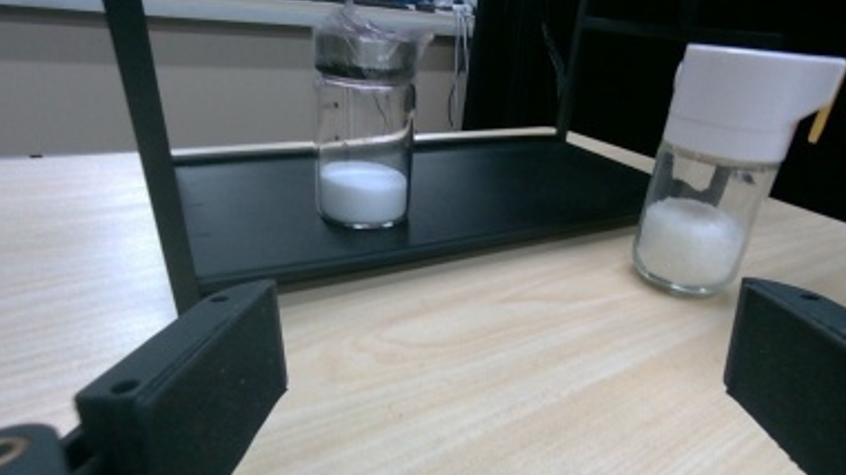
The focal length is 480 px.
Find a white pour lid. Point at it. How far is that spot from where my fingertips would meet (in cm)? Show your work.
Where the fingertips would meet: pixel (509, 289), depth ≈ 11.2 cm
White pour lid: pixel (749, 89), depth ≈ 21.6 cm
Forward = object depth - fingertip depth = 21.6 - 11.2 = 10.4 cm
Right of the fingertips ≈ 11.8 cm
Down from the fingertips ≈ -8.4 cm
Distance = √(forward² + right² + down²) = √(10.4² + 11.8² + (-8.4)²) = 17.8 cm
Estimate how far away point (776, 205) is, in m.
0.449
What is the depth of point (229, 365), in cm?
7.4
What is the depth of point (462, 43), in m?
1.724
